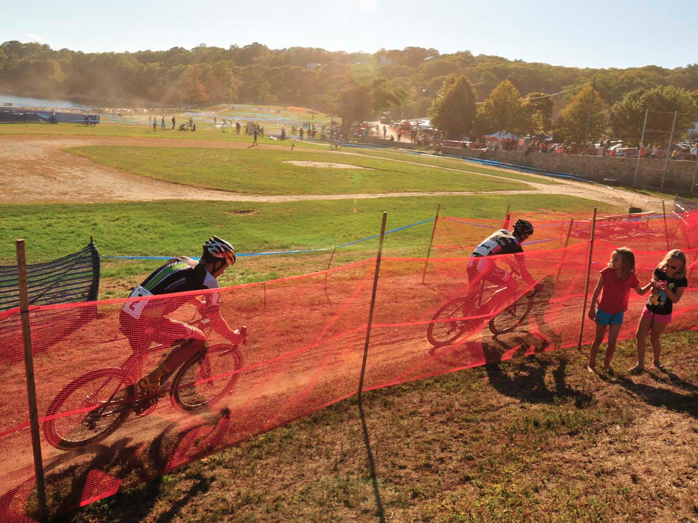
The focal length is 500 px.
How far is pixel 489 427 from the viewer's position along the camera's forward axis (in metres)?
5.95

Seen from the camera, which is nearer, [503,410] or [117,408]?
[117,408]

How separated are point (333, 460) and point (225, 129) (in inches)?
2944

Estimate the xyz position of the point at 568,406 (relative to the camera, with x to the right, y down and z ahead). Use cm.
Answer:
(282, 187, 643)

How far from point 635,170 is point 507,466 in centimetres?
3714

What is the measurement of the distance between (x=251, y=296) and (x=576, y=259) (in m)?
6.63

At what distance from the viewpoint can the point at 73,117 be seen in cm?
5942

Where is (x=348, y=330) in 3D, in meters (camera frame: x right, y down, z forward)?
(-0.01, 0.97, 7.03)

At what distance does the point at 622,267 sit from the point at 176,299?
6.00 metres

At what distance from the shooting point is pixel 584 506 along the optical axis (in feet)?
15.3

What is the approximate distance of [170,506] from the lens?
4493 millimetres

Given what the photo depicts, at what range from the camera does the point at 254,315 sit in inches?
243

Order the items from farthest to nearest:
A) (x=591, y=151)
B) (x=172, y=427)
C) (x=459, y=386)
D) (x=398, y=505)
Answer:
(x=591, y=151) → (x=459, y=386) → (x=172, y=427) → (x=398, y=505)

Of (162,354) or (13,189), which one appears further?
(13,189)

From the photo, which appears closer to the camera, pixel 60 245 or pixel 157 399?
pixel 157 399

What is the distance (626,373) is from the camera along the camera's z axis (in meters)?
7.46

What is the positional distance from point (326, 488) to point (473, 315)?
4124mm

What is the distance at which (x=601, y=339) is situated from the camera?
7334mm

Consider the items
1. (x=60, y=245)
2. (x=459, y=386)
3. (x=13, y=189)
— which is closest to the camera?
(x=459, y=386)

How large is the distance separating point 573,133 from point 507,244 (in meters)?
56.1

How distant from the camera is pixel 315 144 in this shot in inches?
2415

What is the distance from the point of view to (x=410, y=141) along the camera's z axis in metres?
73.9

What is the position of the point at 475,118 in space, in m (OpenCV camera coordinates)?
(18.92, -21.38, 74.48)
